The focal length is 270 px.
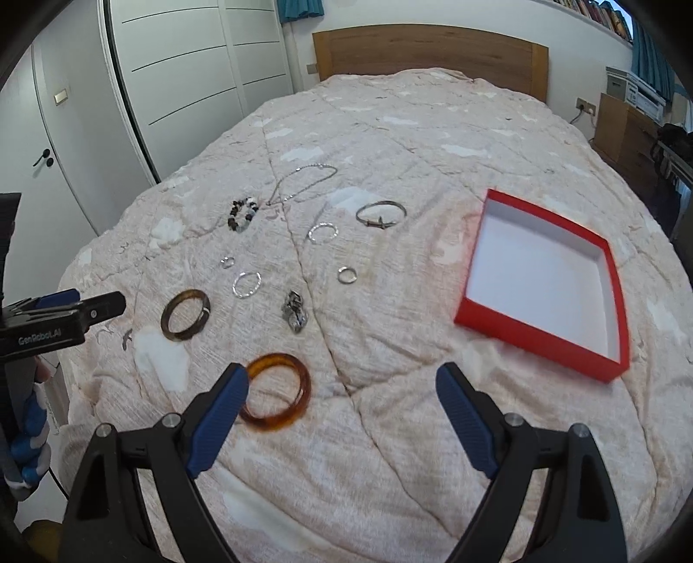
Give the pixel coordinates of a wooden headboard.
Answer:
(429,47)

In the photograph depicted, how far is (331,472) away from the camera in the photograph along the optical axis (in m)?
0.166

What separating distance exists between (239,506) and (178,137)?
4.522 feet

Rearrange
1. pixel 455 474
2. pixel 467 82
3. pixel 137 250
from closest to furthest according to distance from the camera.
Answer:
pixel 455 474 → pixel 137 250 → pixel 467 82

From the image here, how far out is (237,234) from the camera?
0.364 meters

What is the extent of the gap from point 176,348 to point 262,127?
33.12 inches

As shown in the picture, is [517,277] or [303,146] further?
[303,146]

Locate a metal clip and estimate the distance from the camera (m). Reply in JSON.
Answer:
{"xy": [295, 313], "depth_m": 0.272}

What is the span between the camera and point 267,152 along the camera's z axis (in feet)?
1.934

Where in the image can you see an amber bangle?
(278, 399)

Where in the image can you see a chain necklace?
(302, 181)

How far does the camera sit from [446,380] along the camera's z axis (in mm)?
98

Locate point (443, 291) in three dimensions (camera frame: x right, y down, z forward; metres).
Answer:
(0.101, -0.001, 0.254)

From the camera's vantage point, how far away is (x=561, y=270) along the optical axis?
0.253 m

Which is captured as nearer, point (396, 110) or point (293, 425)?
point (293, 425)

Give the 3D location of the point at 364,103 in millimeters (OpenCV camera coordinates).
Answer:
(85, -740, 853)

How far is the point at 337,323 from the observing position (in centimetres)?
25.2

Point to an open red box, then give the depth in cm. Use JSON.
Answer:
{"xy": [541, 321], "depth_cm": 22.1}

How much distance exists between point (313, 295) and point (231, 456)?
18.0cm

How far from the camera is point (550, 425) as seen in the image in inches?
5.72

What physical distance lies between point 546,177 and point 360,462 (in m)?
0.622

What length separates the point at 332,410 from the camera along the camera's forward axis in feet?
0.666

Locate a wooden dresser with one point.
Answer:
(623,130)
